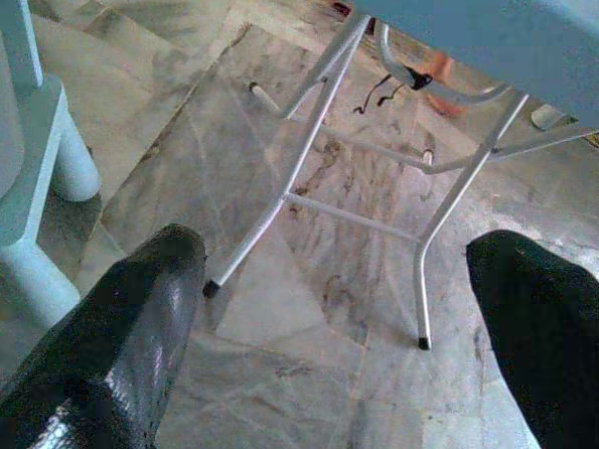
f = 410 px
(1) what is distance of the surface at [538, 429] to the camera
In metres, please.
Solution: The surface at [538, 429] sits about 0.07 metres away.
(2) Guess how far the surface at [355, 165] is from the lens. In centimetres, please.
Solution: 110 centimetres from the camera.
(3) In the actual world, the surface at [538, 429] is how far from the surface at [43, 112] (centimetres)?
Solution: ~67 centimetres
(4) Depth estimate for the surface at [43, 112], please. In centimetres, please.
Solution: About 57 centimetres.
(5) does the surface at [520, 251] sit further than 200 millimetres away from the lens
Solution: No.
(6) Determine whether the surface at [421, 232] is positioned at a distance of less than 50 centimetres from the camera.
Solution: No.
